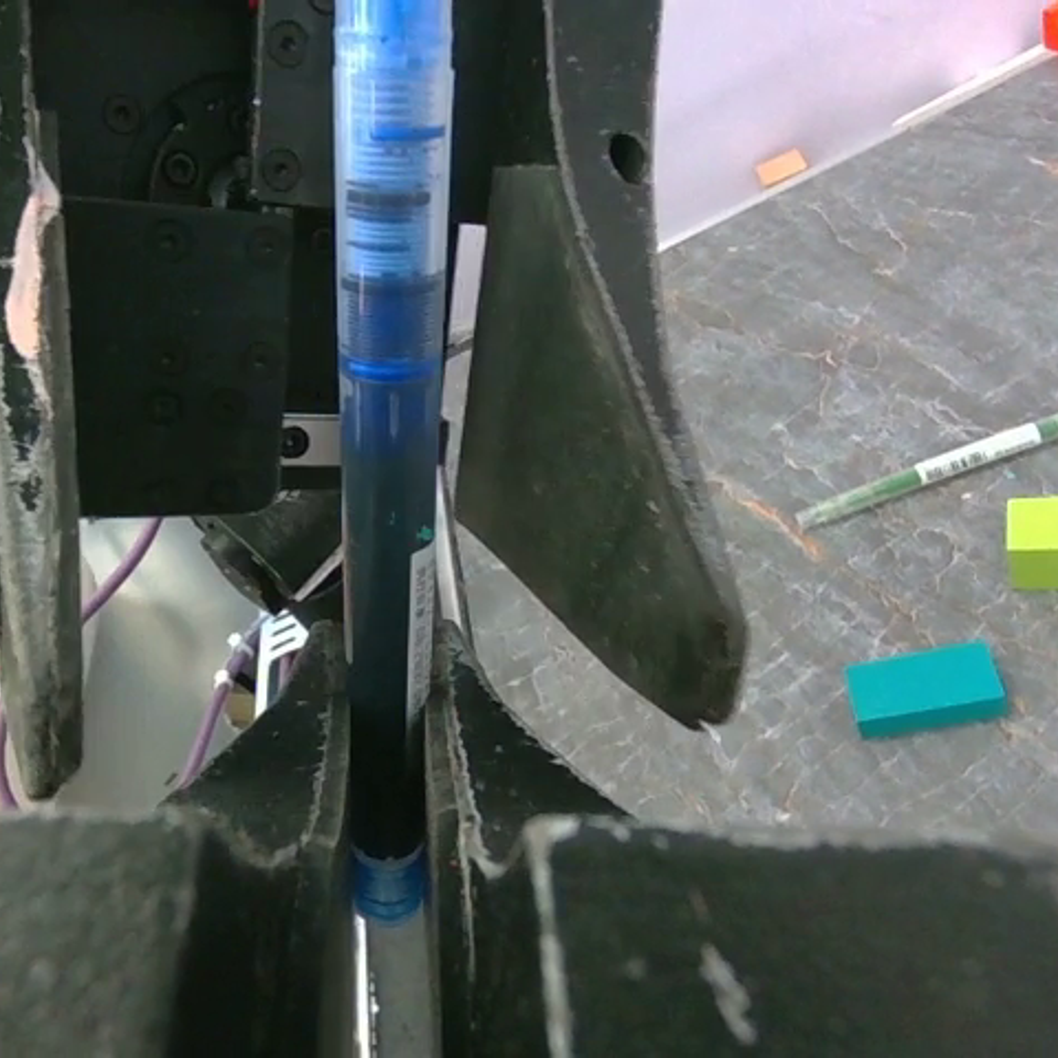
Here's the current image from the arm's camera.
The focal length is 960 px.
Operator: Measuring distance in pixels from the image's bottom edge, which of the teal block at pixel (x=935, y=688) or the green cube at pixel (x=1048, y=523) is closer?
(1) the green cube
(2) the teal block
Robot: (2) the teal block
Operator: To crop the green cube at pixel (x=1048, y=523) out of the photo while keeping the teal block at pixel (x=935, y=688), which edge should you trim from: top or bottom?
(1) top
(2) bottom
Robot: (1) top
